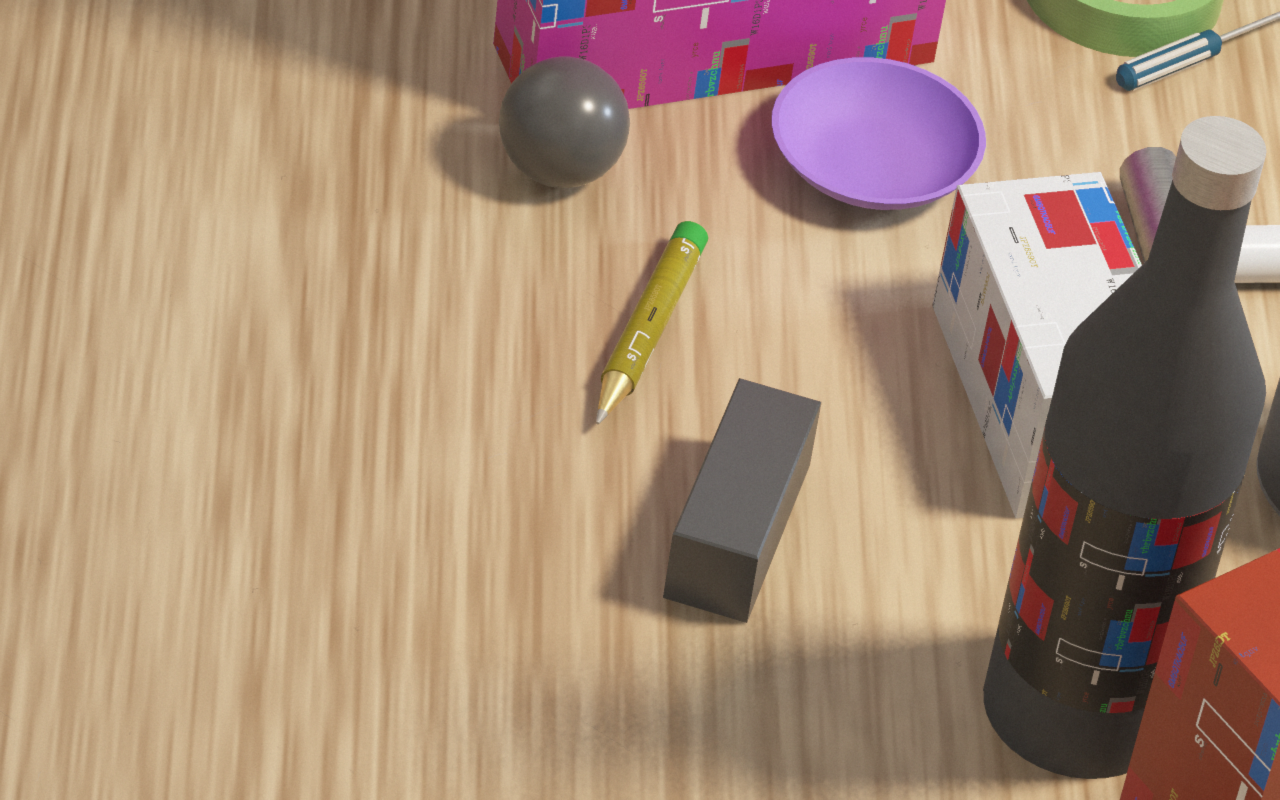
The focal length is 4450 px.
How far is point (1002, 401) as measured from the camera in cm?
183.0

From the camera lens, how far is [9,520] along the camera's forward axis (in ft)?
5.821

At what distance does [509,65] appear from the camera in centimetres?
198.2

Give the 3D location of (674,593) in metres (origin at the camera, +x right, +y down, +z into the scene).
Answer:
(0.014, 0.077, 1.775)

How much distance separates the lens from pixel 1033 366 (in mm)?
1789

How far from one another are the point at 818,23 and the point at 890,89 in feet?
0.145

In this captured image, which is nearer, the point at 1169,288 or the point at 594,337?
the point at 1169,288

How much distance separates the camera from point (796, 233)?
193.6 centimetres

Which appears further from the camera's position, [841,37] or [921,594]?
[841,37]

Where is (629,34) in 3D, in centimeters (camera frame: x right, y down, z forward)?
(-0.5, -16.0, 194.7)

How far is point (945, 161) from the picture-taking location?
1967 mm

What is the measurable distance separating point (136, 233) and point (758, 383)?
0.927 feet

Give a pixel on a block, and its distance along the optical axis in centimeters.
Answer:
[741, 500], 176.7 centimeters

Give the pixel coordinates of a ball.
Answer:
(564, 122)

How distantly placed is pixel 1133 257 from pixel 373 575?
34.2cm

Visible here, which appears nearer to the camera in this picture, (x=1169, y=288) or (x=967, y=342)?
(x=1169, y=288)

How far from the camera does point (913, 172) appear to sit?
1.964 metres

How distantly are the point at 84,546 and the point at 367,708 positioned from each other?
138mm

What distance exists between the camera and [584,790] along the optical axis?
170.7 centimetres
